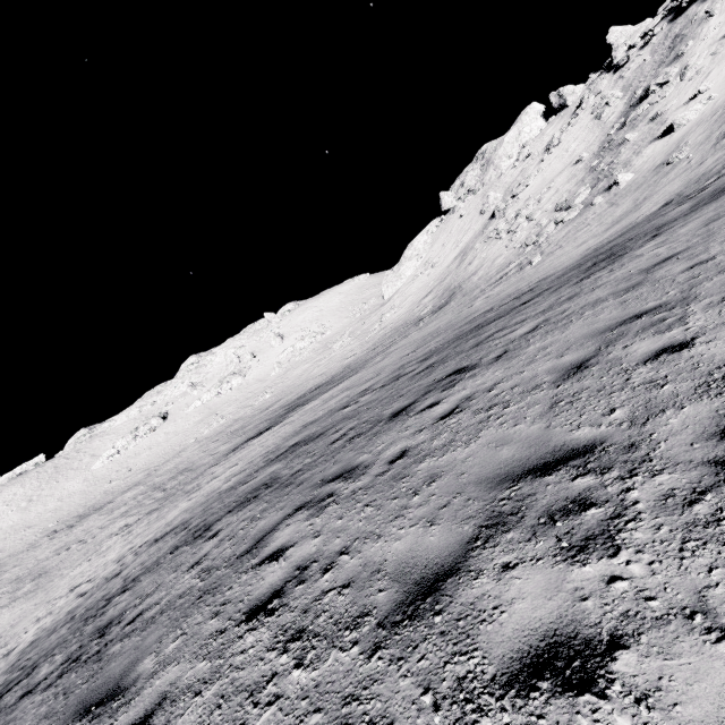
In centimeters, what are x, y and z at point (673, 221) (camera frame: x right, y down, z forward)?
(1067, -484, 1244)

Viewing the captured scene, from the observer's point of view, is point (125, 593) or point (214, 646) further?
point (125, 593)

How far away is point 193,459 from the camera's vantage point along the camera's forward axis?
40.2 metres

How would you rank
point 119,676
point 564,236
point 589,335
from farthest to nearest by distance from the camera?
point 564,236 → point 589,335 → point 119,676

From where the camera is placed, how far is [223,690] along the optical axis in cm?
321

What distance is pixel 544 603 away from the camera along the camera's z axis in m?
2.28

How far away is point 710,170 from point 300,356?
51.1m

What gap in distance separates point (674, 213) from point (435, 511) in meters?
16.1

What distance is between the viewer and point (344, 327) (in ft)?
194

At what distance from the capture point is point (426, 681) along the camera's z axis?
2.22m

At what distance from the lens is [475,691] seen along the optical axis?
2023 mm

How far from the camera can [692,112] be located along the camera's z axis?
2136 cm

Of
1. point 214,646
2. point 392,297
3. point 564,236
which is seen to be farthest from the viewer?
point 392,297

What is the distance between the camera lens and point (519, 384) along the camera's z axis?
609 centimetres

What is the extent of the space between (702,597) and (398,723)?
1.79 m

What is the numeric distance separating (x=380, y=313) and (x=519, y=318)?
43112 mm

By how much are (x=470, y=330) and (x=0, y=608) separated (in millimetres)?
38738

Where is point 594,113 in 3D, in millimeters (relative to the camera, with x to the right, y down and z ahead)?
(21828, -23429, 34156)

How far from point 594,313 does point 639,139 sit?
27.0 metres

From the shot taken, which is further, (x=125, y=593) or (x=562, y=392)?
(x=125, y=593)

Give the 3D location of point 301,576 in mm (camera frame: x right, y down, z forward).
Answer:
(-705, 2485, 4219)

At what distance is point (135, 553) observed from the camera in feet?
50.0

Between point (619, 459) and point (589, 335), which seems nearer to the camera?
point (619, 459)
